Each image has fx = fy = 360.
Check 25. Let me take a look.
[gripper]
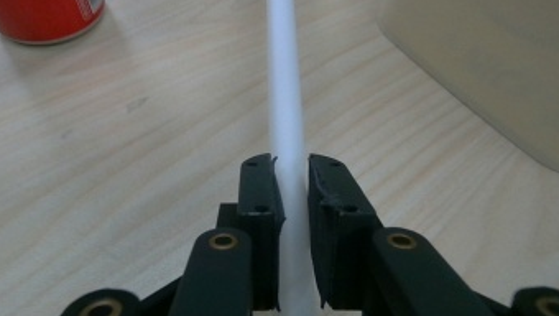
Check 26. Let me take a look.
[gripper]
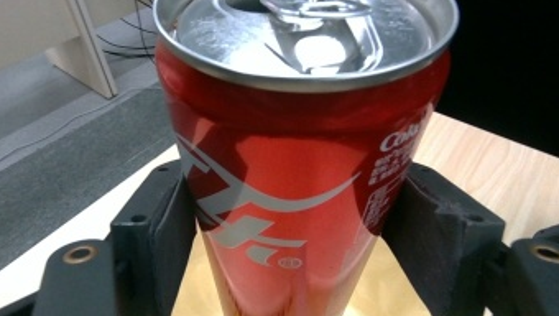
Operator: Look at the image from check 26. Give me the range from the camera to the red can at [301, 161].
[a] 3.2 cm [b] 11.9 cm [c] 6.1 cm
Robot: c
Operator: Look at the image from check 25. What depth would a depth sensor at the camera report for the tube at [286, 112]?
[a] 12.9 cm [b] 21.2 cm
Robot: a
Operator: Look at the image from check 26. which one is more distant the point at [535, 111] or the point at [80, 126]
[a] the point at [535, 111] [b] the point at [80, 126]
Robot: b
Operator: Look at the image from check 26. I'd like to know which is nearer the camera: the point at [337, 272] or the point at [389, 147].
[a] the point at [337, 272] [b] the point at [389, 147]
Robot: b
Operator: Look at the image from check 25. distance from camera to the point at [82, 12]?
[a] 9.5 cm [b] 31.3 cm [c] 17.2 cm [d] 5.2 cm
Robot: c
